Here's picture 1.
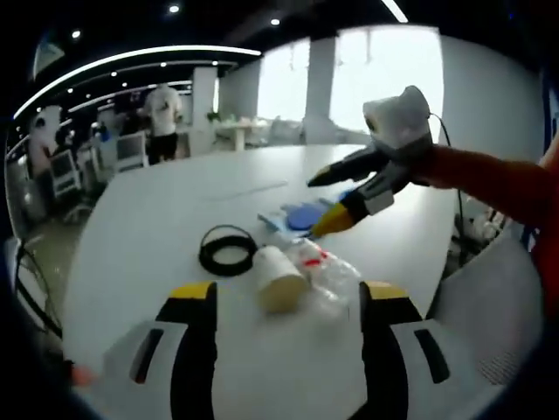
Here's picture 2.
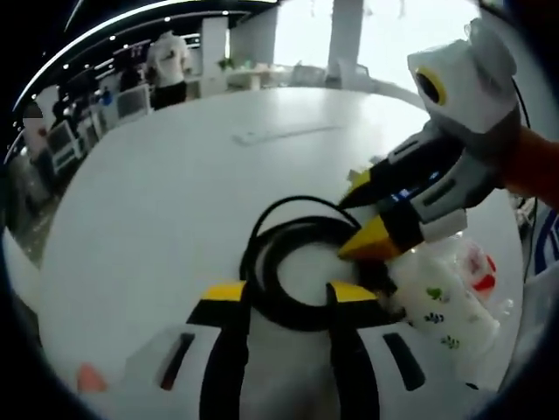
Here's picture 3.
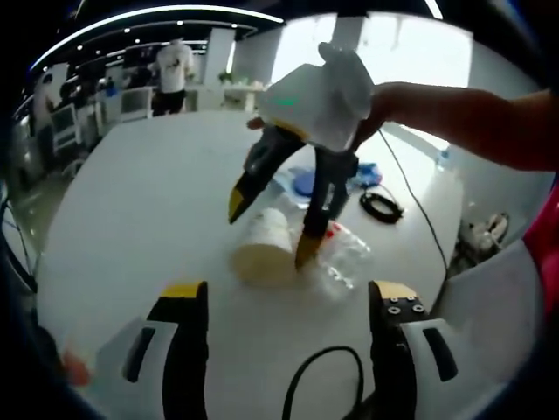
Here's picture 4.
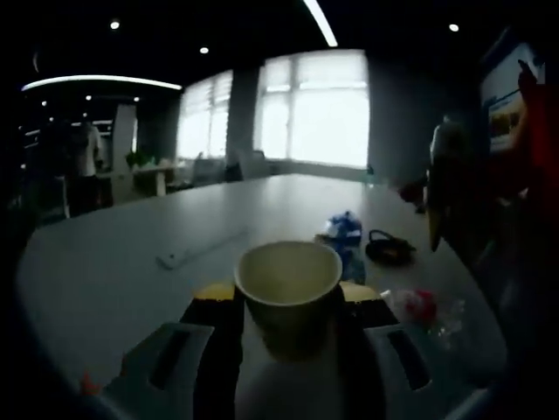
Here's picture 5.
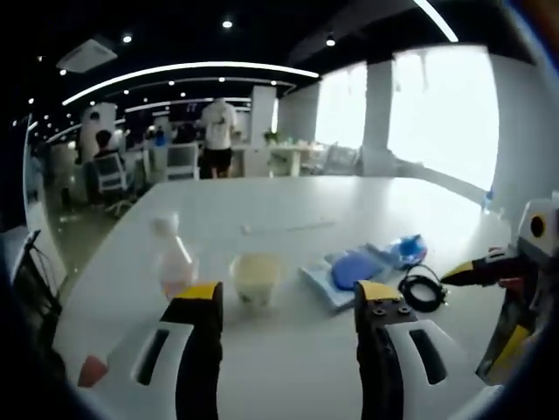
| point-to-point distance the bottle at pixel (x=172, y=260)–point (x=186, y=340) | 0.15 metres. |
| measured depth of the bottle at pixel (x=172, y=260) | 0.17 metres. |
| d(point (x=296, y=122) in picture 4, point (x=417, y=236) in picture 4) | 2.45 metres. |
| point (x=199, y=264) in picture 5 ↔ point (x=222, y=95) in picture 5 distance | 6.24 metres. |
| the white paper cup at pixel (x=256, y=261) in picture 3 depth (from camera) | 0.18 metres. |
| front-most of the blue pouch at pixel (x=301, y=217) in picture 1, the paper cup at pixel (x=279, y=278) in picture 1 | The paper cup. |
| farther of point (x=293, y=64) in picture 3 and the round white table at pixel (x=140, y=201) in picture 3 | Point (x=293, y=64) in picture 3. |
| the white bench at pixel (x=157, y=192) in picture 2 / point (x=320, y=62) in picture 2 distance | 3.55 metres. |
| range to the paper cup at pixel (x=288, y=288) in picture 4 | 0.14 metres. |
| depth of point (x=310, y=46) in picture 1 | 2.56 metres. |
